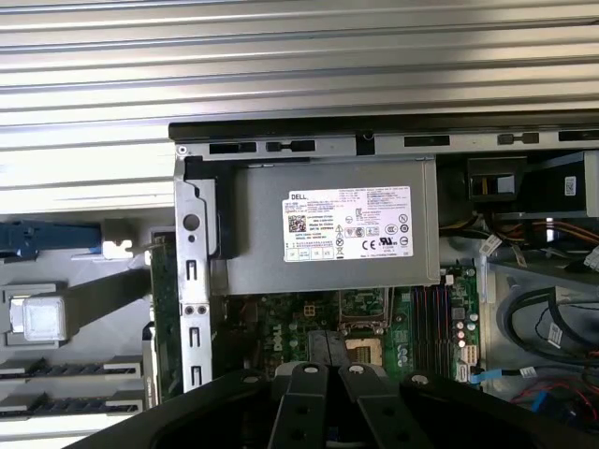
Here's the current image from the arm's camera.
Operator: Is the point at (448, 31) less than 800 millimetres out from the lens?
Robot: Yep
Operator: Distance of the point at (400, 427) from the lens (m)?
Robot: Its depth is about 0.081 metres.
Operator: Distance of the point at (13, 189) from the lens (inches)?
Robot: Approximately 14.8 inches.
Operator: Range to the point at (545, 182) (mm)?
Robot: Close to 261 millimetres.
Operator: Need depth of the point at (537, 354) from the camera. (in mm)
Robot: The depth is 369 millimetres.
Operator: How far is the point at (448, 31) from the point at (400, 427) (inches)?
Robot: Somewhere around 15.7 inches.
